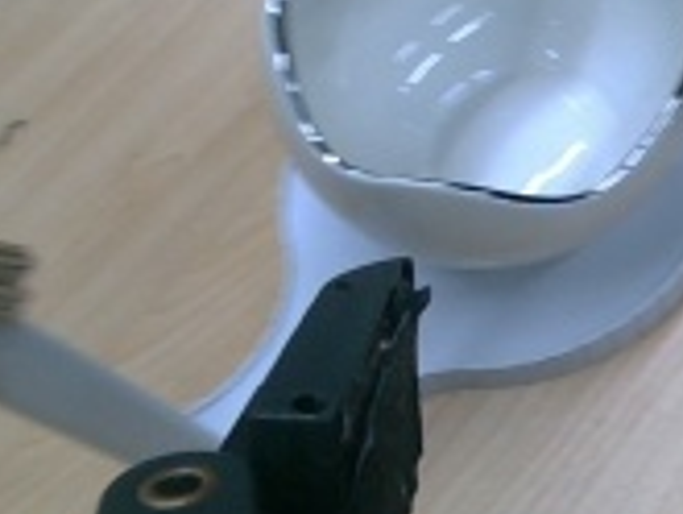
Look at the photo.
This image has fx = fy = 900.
**Question:** Does this frame include the white bowl?
**Answer:** yes

**Question:** Which is nearer to us in this shot, pixel (622, 404) or pixel (192, 292)?
**Answer:** pixel (622, 404)

**Question:** Need depth of pixel (478, 18) from the camera. Measure in cm. Roughly is fine.
**Answer:** 32 cm

